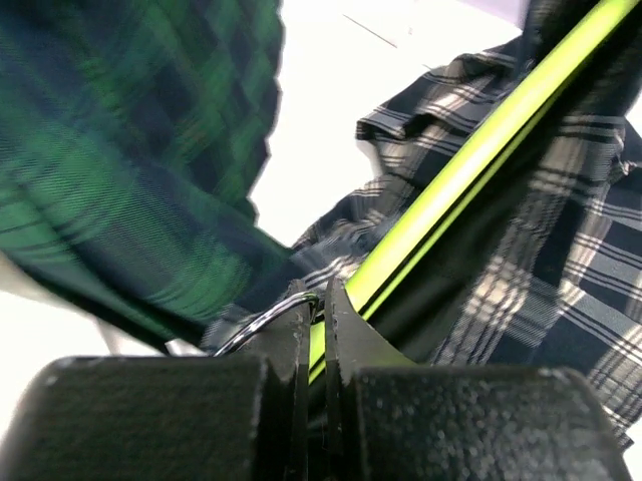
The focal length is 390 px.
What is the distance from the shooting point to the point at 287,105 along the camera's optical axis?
0.547 m

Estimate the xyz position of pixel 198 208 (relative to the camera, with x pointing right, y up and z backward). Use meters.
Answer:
(-0.095, 0.024, -0.296)

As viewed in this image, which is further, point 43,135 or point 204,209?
point 204,209

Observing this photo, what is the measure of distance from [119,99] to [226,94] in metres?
0.160

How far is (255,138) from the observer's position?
44.6 centimetres

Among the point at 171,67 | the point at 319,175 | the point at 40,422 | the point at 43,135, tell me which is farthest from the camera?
the point at 319,175

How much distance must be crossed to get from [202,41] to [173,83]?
70mm

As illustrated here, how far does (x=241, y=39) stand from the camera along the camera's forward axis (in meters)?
0.418

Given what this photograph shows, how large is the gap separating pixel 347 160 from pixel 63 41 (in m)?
0.332

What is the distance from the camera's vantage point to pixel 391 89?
0.539 metres

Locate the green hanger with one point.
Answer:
(471,165)

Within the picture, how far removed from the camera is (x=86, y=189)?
0.197 metres

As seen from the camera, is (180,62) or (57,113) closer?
(57,113)

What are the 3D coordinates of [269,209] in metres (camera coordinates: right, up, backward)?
(-0.064, 0.037, -0.457)

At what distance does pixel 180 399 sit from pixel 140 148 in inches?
9.64

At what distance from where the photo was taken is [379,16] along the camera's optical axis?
1.956ft

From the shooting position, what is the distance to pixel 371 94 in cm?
53.9

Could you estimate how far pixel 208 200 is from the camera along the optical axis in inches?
12.62
